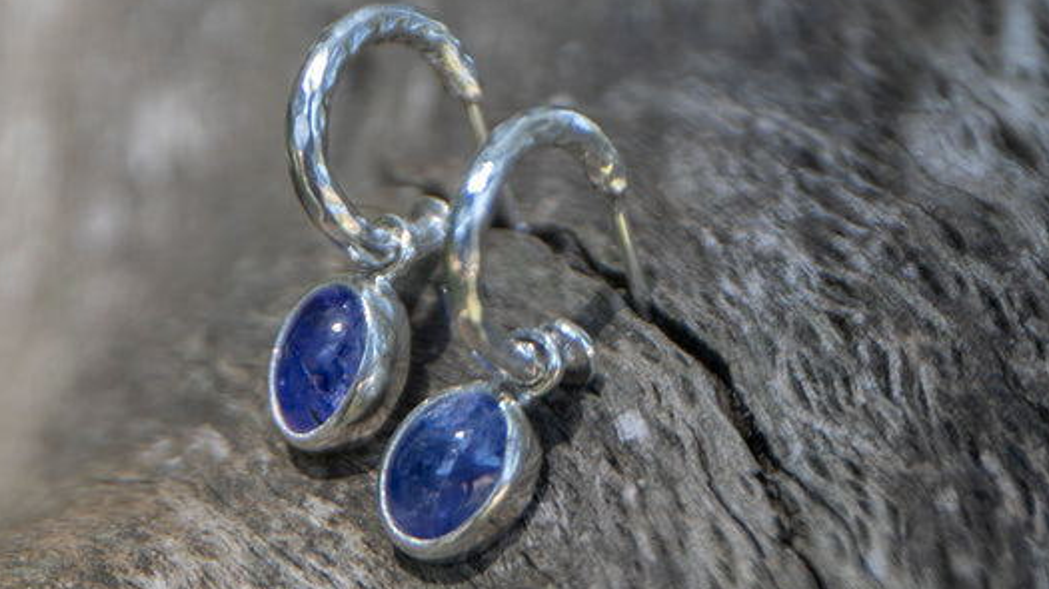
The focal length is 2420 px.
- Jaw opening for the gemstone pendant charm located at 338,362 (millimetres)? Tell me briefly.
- Close to 8 mm.
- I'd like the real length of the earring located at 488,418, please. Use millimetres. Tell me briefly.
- 25 mm, roughly.
